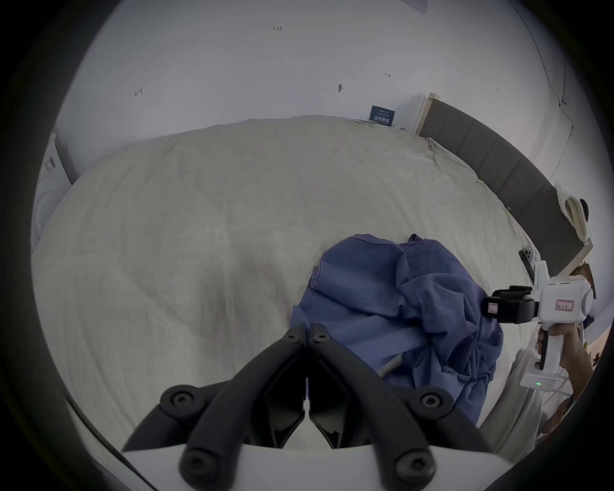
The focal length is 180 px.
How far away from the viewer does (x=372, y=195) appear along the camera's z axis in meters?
0.36

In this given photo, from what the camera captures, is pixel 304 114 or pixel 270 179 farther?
pixel 304 114

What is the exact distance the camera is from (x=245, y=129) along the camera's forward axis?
0.56 m

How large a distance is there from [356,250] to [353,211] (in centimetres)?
11.4

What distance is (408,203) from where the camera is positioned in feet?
1.21

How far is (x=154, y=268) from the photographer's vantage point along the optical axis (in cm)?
20.1

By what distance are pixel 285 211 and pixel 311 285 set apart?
14.1cm

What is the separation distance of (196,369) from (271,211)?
0.25 meters

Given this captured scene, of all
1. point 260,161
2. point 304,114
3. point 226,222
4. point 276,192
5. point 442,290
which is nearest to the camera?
point 442,290

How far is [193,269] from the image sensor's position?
0.703 feet

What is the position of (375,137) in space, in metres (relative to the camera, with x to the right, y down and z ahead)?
(0.285, -0.457, 0.640)

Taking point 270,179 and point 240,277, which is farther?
point 270,179

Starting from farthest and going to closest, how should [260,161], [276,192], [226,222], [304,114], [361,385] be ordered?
[304,114], [260,161], [276,192], [226,222], [361,385]

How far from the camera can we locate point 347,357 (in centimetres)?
7.0

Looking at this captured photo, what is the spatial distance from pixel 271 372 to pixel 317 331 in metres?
0.04

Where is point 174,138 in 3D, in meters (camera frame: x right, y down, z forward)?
(-0.537, -0.434, 0.518)

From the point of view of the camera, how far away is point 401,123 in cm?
90.0

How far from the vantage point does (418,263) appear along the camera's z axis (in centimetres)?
23.8

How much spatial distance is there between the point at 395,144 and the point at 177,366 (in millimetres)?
911

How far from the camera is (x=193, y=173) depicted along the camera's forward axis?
1.146 ft

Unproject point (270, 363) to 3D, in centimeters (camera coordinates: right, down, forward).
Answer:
(-1.6, 5.1, 6.6)

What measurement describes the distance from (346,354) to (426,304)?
0.536 ft

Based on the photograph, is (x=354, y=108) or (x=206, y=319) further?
(x=354, y=108)
